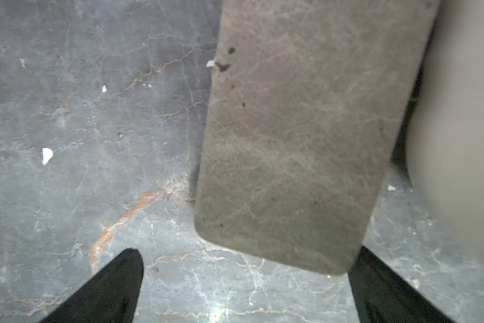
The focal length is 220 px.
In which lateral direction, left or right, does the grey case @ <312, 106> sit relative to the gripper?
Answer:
right
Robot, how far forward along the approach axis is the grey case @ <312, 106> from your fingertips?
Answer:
approx. 0.3 inches
